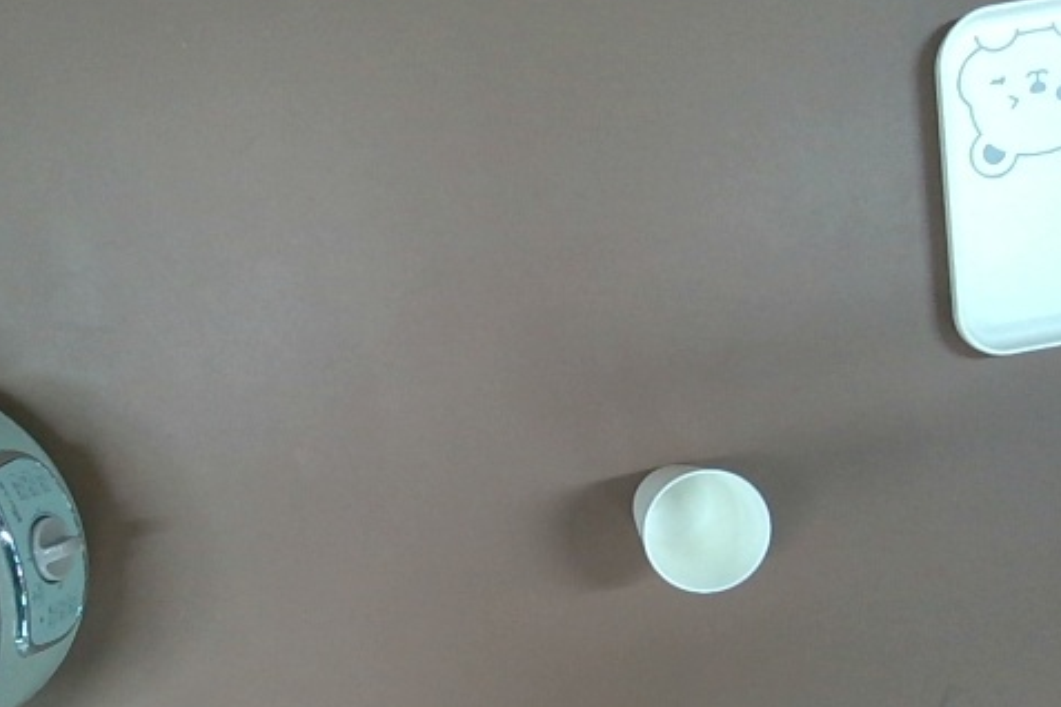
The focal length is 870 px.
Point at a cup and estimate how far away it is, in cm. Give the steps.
Location: (703, 519)
Endpoints: (637, 529), (770, 529)
Span in the image = 770 − 637 = 133 px
True span ≈ 8.2 cm
Distance from the camera = focal length × true span / span in the image = 870 × 8.2 / 133 = 53.6 cm
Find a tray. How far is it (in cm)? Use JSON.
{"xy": [1053, 85], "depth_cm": 55.6}
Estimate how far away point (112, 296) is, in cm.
57.5
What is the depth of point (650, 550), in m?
0.525
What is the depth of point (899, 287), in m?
0.579
